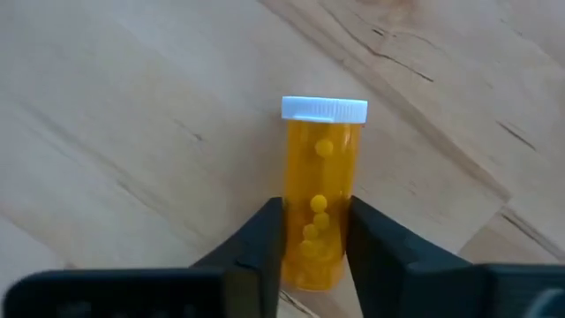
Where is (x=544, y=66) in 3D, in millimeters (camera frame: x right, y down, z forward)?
(87, -32, 96)

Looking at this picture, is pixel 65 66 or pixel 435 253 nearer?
pixel 435 253

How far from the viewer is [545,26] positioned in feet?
0.308

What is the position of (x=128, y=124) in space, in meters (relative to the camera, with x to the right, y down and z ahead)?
(-0.057, -0.012, 0.101)

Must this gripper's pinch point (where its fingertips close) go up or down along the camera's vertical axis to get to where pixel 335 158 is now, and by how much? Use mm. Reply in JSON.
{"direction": "up", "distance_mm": 19}

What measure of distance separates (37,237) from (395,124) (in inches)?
5.56

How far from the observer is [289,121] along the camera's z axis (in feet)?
0.305

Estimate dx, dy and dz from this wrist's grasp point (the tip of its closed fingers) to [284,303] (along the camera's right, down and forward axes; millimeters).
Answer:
(-12, 39, 4)

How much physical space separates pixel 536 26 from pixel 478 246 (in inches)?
3.14

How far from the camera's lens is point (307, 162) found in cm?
9.0

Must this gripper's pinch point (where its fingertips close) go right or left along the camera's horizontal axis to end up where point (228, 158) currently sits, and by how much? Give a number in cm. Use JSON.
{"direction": "left", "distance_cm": 3.2}

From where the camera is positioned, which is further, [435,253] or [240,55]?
[240,55]

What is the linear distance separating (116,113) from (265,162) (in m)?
0.055

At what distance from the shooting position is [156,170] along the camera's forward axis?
0.104m

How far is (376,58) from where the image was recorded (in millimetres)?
96

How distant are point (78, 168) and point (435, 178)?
13.1cm

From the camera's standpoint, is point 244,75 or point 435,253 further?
point 244,75

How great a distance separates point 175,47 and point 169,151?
36 mm

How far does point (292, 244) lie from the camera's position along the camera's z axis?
0.313ft

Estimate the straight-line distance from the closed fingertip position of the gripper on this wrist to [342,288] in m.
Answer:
0.034

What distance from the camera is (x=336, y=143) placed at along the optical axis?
89mm

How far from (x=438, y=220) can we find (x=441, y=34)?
2.59 inches

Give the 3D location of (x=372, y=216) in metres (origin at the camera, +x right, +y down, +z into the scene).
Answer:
(0.025, 0.017, 0.086)

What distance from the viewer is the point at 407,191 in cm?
10.5

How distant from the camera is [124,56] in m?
0.096
